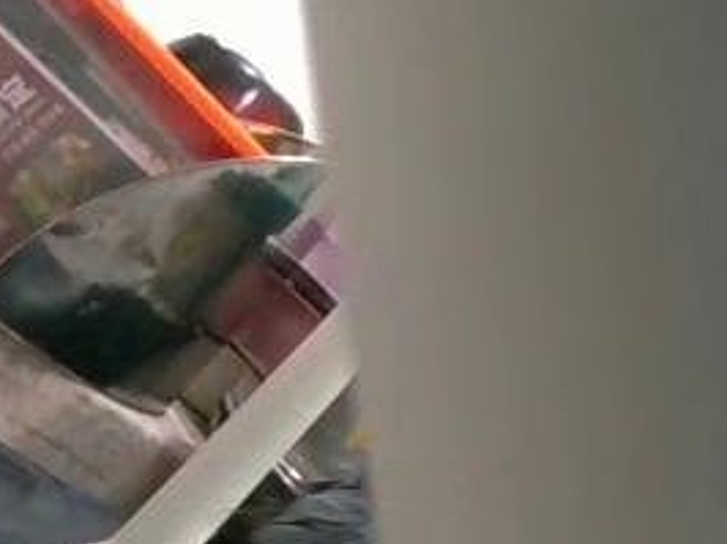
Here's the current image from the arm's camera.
1. For the spot at (1, 195) and the spot at (411, 288), whose distance to the camera is larger?
[1] the spot at (411, 288)
[2] the spot at (1, 195)
2
2. What's the camera's distance to the spot at (28, 195)?
[1] 1090 millimeters
[2] 1561 millimeters
1
3. Distance of the spot at (47, 200) from the lens?
[1] 1098 millimeters
[2] 2621 millimeters
[3] 1696 millimeters
1
4. The spot at (479, 159) and the spot at (220, 482): which of them is farther from the lens?
[1] the spot at (479, 159)
[2] the spot at (220, 482)
2
5. depth of the spot at (504, 384)
[1] 104 millimeters
[2] 49 millimeters
2
